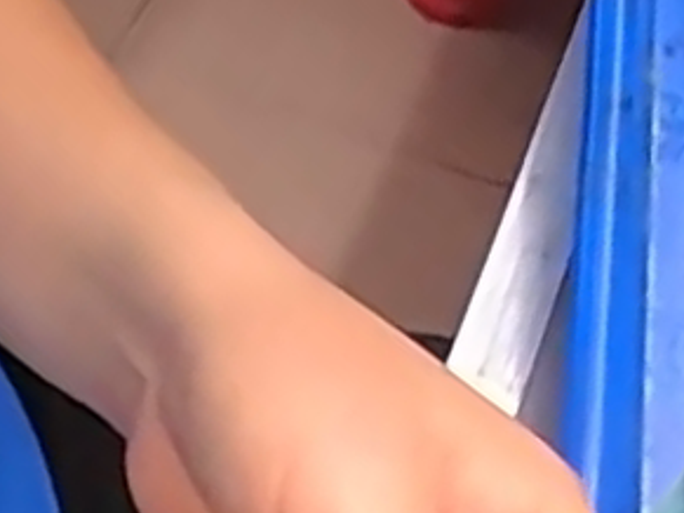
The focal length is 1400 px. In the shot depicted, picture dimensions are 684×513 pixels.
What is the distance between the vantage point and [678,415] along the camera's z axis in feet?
1.066

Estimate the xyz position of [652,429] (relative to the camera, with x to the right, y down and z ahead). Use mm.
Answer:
(72, 40, 322)

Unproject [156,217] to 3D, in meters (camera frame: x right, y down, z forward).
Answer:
(-0.036, -0.008, 0.278)

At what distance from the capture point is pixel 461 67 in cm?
143.2

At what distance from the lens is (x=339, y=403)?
0.224 meters

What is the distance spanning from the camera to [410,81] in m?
1.527

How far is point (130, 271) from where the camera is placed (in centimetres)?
27.0

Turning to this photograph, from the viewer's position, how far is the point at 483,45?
1.392 m

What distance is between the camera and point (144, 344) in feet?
0.865

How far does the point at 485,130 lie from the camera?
139.2 cm

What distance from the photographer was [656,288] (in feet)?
1.114
